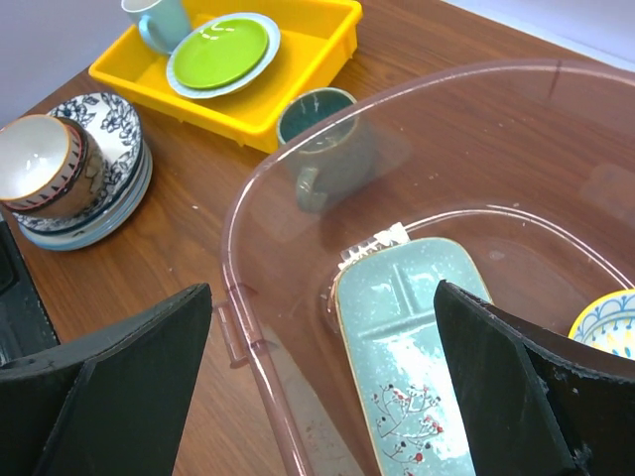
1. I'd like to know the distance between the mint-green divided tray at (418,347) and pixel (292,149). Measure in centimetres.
approx. 20.9cm
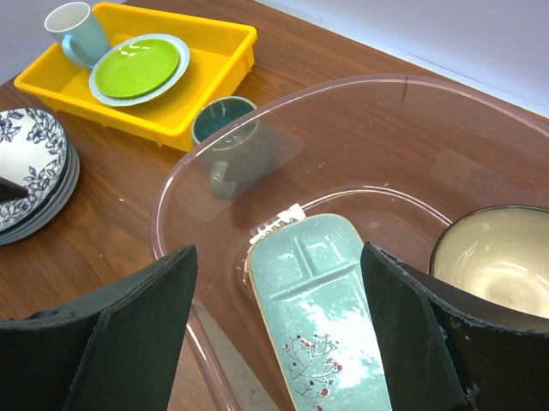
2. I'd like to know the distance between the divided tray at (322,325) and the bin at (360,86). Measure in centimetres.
approx. 25.3cm
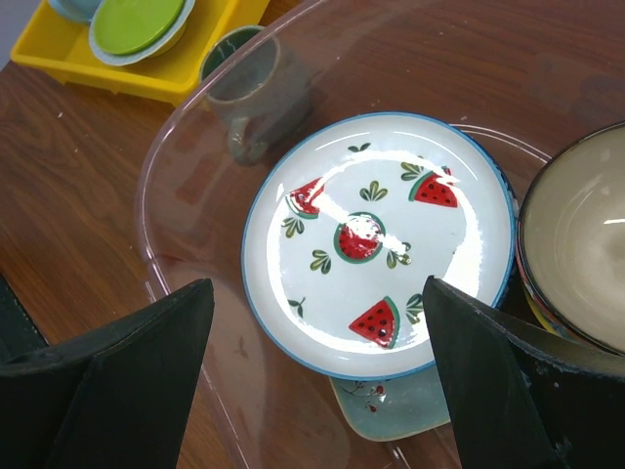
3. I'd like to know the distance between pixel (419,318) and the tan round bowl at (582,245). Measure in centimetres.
approx. 10.9cm
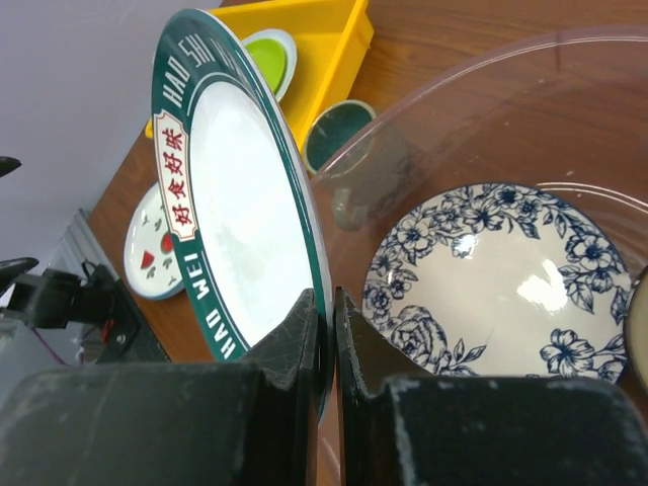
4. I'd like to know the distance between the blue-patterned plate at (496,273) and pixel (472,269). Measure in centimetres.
approx. 2.0cm
